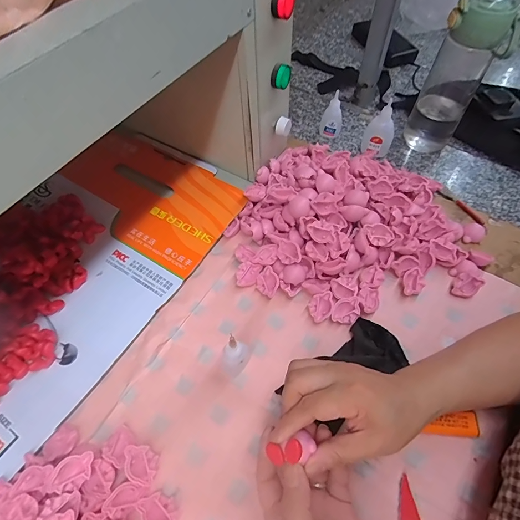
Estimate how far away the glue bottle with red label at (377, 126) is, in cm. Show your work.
Opposite edges: (391, 98), (373, 153)
Physical span ≈ 9.1 cm
Span in the image = √((391 − 373)² + (153 − 98)²) = 58 px
Focal length ≈ 330 px
Depth = focal length × physical span / span in the image = 330 × 9.1 / 58 = 51.8 cm
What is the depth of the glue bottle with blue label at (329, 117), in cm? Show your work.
Opposite edges: (339, 90), (325, 138)
Physical span ≈ 8.2 cm
Span in the image = √((339 − 325)² + (138 − 90)²) = 50 px
Depth = focal length × physical span / span in the image = 330 × 8.2 / 50 = 54.1 cm
